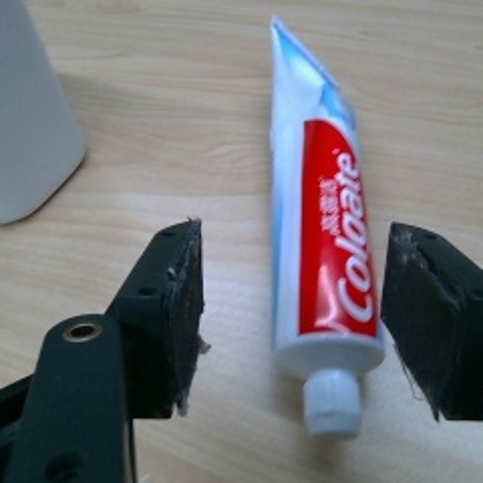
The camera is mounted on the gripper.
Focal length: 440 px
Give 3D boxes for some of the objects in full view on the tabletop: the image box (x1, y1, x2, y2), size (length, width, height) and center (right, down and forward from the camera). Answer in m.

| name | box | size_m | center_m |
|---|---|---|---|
| Colgate toothpaste tube | [270, 18, 384, 439] | [0.190, 0.035, 0.042] | [0.031, -0.017, 0.186] |

